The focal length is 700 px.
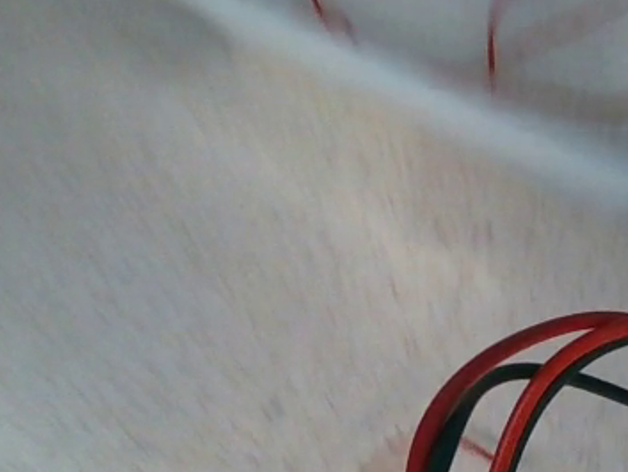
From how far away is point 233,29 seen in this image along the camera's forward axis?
45.5 centimetres

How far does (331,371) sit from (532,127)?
0.528 ft

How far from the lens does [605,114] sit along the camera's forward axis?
14.20 inches

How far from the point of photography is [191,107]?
0.456 metres

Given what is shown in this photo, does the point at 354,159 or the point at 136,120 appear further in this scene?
the point at 136,120

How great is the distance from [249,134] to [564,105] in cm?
18.4

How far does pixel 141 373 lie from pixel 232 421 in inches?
2.41

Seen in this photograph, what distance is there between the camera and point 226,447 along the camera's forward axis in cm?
35.0

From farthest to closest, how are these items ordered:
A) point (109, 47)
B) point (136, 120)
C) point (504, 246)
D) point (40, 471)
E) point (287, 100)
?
point (109, 47) → point (136, 120) → point (287, 100) → point (40, 471) → point (504, 246)

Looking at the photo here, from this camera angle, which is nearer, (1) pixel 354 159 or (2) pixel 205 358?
(2) pixel 205 358

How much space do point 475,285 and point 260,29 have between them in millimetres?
158

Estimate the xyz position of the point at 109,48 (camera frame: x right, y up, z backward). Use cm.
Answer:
(-13.4, 12.3, -50.0)

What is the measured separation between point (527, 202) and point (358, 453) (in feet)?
0.512

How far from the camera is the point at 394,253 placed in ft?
1.214

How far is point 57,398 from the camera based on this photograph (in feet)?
1.286

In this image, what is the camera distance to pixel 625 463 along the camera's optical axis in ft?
0.948

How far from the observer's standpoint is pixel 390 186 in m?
0.389

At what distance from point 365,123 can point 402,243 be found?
0.082 metres

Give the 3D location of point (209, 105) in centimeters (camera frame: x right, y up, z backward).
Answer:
(-6.3, 7.9, -45.3)

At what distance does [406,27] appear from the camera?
0.426m

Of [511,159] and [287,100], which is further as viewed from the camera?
[287,100]

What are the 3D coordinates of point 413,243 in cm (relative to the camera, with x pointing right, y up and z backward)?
(5.3, -0.4, -36.9)

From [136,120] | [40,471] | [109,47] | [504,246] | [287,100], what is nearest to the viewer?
[504,246]
